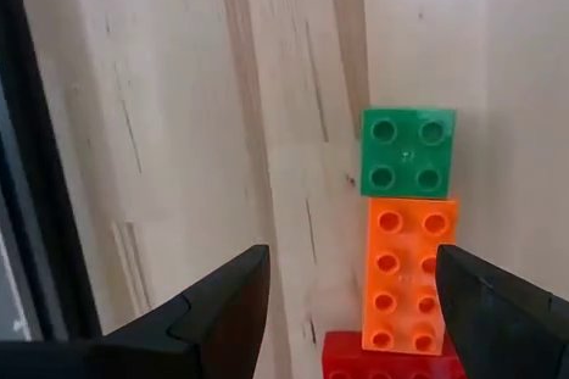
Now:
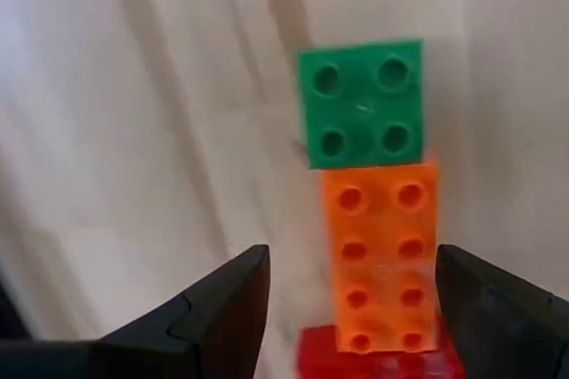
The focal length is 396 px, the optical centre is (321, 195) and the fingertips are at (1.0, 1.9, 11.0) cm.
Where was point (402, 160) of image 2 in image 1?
[432, 195]
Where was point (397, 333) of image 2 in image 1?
[413, 335]
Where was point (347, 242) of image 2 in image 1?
[381, 254]
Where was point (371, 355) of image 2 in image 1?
[388, 353]
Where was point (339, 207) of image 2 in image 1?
[379, 227]
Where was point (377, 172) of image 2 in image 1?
[412, 202]
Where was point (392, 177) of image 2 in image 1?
[424, 207]
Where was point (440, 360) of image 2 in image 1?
[446, 363]
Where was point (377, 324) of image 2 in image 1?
[397, 326]
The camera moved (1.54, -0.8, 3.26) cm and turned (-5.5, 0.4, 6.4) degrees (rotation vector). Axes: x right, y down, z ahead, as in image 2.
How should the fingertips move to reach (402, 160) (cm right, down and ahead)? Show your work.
In image 1: (432, 195)
Lens distortion: small
With the camera's turn undone = (432, 195) rotated by (5.5, -0.4, -6.4) degrees = (427, 145)
Disparity in x = 427 − 402 = 25 px
Pixels from centre = 427 − 321 = 106 px
Depth = (focal length × move right − pixels from centre × move ahead) / disparity = (396 × 1.54 − 106 × 3.26) / 25 = (609.84 − 345.56) / 25 = 264.28 / 25 = 10.6 cm
Right of the camera = (x − centre x) × depth / focal length = (402 − 321) × 10.6 / 396 = 2.2 cm
Down from the camera = (y − centre y) × depth / focal length = (160 − 195) × 10.6 / 396 = -0.9 cm
From the fingertips = (right, down, depth) − fingertips = (2.2, -0.9, 10.6) − (1.0, 1.9, 11.0) = (1.2, -2.8, -0.4) cm
Is that point where the fingertips would close? no
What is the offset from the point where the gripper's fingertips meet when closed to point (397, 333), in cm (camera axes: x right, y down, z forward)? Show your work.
In image 1: (413, 335)
Lens distortion: small
With the camera's turn undone = (413, 335) rotated by (5.5, -0.4, -6.4) degrees = (420, 283)
Disparity in y = 283 − 333 = -50 px
Pixels from centre = 283 − 195 = 88 px
Depth = (focal length × move down − pixels from centre × move ahead) / disparity = (396 × (-0.8) − 88 × 3.26) / (-50) = (-316.8 − 286.88) / (-50) = -603.68 / (-50) = 12.1 cm
Right of the camera = (x − centre x) × depth / focal length = (397 − 321) × 12.1 / 396 = 2.3 cm
Down from the camera = (y − centre y) × depth / focal length = (333 − 195) × 12.1 / 396 = 4.2 cm
From the fingertips = (right, down, depth) − fingertips = (2.3, 4.2, 12.1) − (1.0, 1.9, 11.0) = (1.3, 2.3, 1.1) cm
Is that point where the fingertips would close? no
